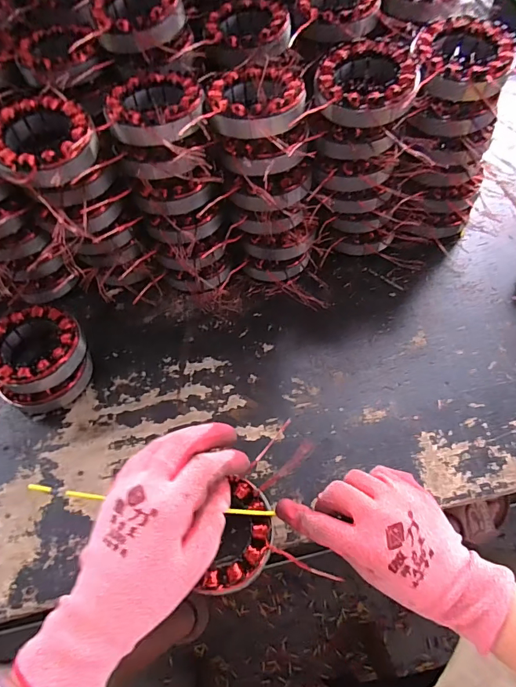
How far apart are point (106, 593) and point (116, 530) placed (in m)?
0.034

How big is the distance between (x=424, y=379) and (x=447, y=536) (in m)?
0.166

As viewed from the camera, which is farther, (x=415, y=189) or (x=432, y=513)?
(x=415, y=189)

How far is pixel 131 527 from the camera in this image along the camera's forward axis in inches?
9.84

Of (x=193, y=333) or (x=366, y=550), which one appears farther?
(x=193, y=333)

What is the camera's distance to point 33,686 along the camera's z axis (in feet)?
0.715

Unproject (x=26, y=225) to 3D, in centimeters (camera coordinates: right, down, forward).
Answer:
(-23.2, -11.7, 43.0)

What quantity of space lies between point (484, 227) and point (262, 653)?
799 mm

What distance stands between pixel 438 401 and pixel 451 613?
0.188 m

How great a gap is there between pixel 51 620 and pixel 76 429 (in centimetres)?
19.4

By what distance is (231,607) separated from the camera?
79.1 centimetres

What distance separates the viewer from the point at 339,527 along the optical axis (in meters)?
0.289

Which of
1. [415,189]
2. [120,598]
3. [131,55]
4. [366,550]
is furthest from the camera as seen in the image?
[415,189]

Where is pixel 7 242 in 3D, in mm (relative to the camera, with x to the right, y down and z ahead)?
(-244, -98, 418)

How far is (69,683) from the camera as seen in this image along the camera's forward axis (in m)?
0.220

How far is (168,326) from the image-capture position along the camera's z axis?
47.4 centimetres

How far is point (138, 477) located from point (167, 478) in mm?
20

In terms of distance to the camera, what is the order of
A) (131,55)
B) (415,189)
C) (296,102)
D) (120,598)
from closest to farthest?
(120,598)
(296,102)
(131,55)
(415,189)

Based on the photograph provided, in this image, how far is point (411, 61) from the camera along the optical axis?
37.1cm

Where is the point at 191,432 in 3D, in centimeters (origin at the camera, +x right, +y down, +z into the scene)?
(-4.7, 6.4, 29.5)

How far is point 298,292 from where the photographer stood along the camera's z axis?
1.593ft

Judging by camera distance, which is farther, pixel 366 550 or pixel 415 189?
pixel 415 189

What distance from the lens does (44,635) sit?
0.777 feet
